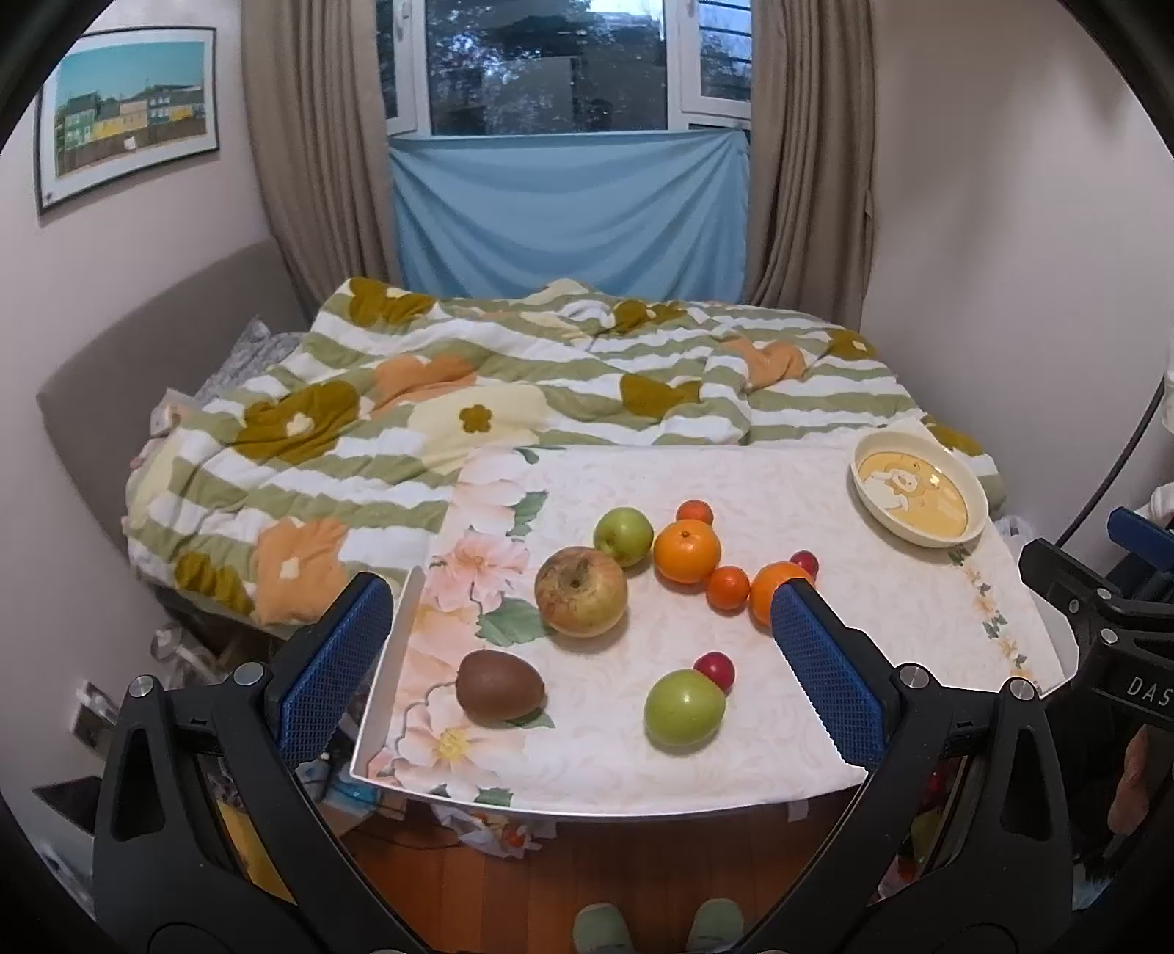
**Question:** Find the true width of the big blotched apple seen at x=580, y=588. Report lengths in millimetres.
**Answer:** 69 mm

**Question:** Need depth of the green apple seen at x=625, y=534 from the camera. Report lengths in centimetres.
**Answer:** 38.1 cm

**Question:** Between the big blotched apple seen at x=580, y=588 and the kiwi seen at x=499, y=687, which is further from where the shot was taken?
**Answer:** the big blotched apple

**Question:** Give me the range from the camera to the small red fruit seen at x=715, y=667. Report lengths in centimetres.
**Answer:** 29.4 cm

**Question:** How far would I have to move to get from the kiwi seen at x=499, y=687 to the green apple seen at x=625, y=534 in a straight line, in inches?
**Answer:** 6.6 in

